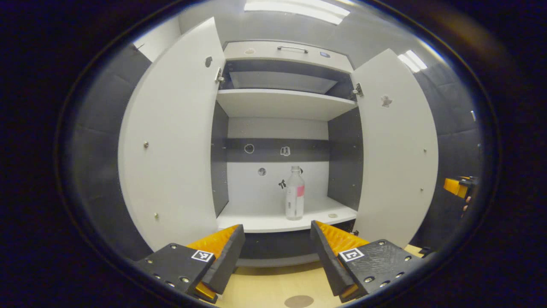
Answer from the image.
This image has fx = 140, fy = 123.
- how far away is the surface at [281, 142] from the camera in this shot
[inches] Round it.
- The surface at [281, 142] sits about 26 inches away.
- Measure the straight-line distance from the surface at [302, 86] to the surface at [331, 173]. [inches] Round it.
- ~21 inches
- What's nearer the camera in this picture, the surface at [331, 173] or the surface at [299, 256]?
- Going with the surface at [299, 256].
